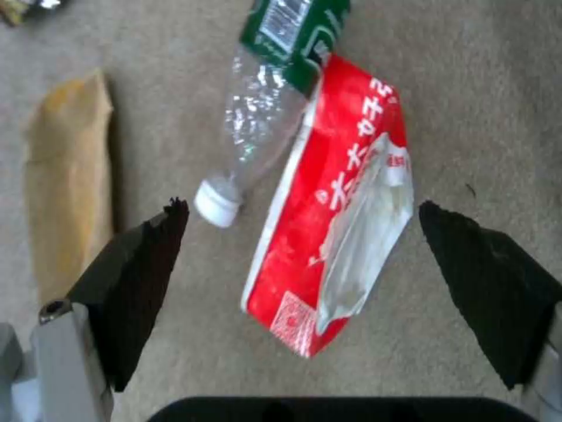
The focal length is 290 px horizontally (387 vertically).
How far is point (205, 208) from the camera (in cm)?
21.5
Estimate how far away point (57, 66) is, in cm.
29.0
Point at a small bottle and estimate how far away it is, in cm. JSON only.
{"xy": [290, 37], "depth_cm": 18.2}
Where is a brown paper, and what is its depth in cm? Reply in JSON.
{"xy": [67, 163], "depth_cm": 24.4}
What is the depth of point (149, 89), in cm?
26.5
